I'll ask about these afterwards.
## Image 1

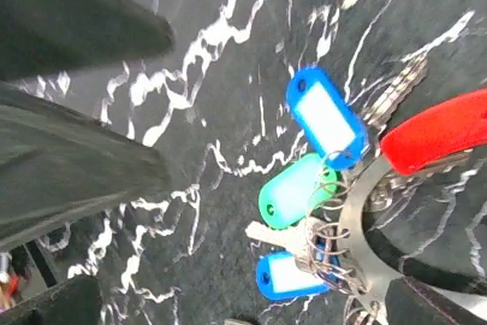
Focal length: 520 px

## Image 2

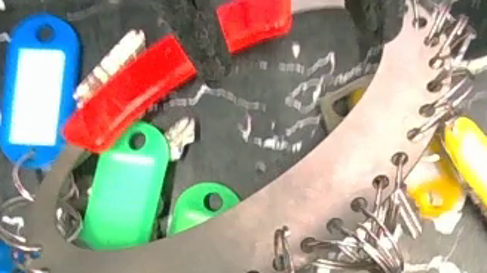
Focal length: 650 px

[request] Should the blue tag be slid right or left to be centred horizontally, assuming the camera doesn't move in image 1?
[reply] left
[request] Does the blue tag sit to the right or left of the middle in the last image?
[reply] left
